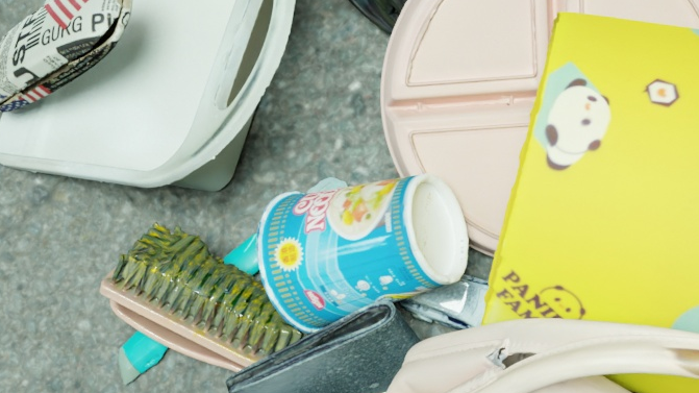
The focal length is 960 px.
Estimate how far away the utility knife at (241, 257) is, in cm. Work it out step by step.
Edge pixels: (120, 371), (333, 177)
True size parallel to the image plane ≈ 20.9 cm
Size in the image = √((333 - 120)² + (371 - 177)²) = 288 px
Distance = focal length × true size / size in the image = 960 × 20.9 / 288 = 69.7 cm
